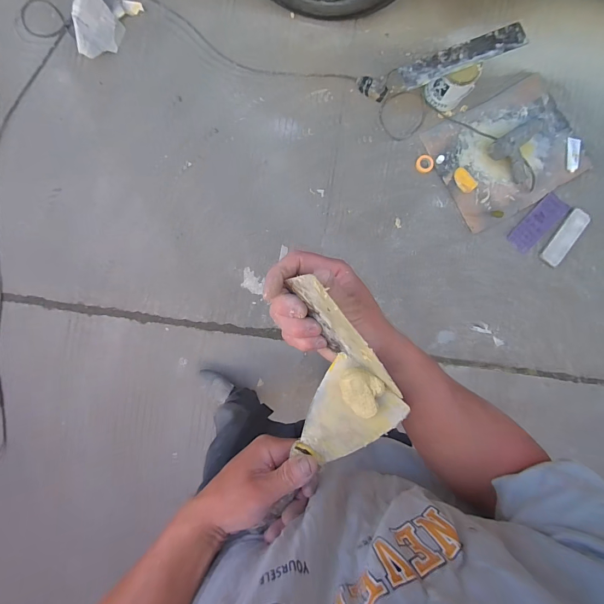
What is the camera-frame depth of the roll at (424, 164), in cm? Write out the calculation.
Edge pixels: (415, 164), (434, 164)
Actual span parallel to the image plane ≈ 7.9 cm
Apparent span = 434 - 415 = 19 px
Focal length ≈ 340 px
Depth = focal length · actual span / apparent span = 340 · 7.9 / 19 = 141.4 cm
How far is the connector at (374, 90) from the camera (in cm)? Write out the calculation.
Edge pixels: (357, 88), (388, 88)
Actual span parallel to the image plane ≈ 12.3 cm
Apparent span = 388 - 357 = 31 px
Depth = focal length · actual span / apparent span = 340 · 12.3 / 31 = 134.9 cm
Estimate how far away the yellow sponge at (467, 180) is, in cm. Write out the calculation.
Edge pixels: (455, 170), (473, 190)
Actual span parallel to the image plane ≈ 11.0 cm
Apparent span = √((473 - 455)² + (190 - 170)²) = 27 px
Depth = focal length · actual span / apparent span = 340 · 11.0 / 27 = 138.5 cm
